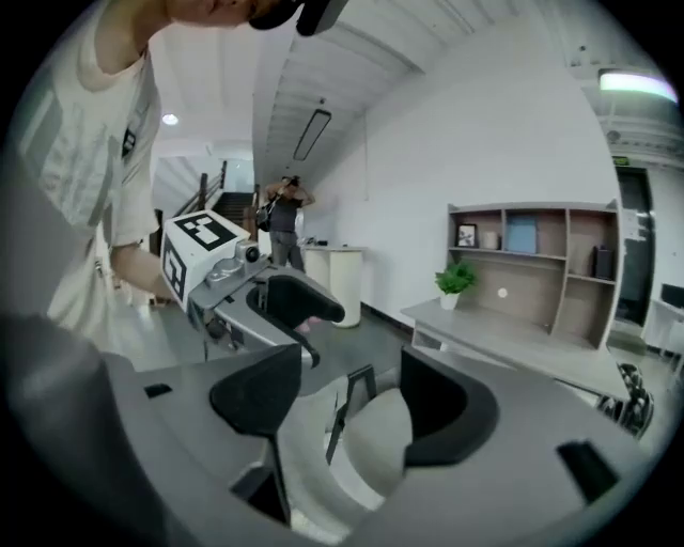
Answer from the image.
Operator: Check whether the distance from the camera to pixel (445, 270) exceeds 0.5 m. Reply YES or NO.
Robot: YES
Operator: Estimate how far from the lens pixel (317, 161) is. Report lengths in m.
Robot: 3.04 m
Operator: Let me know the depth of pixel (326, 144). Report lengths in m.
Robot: 2.43 m
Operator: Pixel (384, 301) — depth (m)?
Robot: 1.57 m
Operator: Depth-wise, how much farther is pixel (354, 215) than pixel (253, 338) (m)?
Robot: 1.87 m
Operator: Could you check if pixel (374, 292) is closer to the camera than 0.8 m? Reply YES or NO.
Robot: NO
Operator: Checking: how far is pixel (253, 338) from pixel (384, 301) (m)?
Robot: 1.56 m
